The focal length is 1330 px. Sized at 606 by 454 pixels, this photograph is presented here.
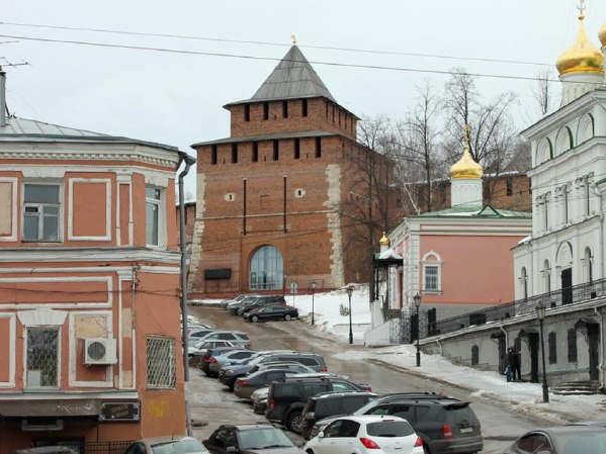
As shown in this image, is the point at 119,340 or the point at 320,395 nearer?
the point at 119,340

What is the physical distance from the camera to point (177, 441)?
75.9ft

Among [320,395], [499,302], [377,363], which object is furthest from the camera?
[499,302]

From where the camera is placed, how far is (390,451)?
80.5 ft

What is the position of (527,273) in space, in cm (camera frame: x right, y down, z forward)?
(1014, 210, 6004)

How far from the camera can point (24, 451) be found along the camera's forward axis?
22.2 metres

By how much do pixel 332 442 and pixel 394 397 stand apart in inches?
139

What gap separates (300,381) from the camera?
35407mm

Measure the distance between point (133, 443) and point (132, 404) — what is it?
2.60 metres

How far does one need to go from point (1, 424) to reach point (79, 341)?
2305 mm

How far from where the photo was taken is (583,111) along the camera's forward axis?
172 ft

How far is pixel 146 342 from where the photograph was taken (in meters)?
28.0

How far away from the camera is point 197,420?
120ft

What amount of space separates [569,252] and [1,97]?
2930 centimetres

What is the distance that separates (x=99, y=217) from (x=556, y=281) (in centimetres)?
3145

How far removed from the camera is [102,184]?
92.2 ft

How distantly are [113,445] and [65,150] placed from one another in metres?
6.26

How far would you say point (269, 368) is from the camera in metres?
42.4

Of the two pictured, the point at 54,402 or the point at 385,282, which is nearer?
the point at 54,402

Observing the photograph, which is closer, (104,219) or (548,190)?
(104,219)

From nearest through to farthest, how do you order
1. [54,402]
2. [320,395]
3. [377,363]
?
1. [54,402]
2. [320,395]
3. [377,363]

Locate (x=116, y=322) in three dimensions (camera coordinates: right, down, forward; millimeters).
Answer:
(-3894, 1990, 27745)

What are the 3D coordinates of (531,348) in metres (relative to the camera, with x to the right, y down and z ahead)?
(8.24, 4.37, 47.92)
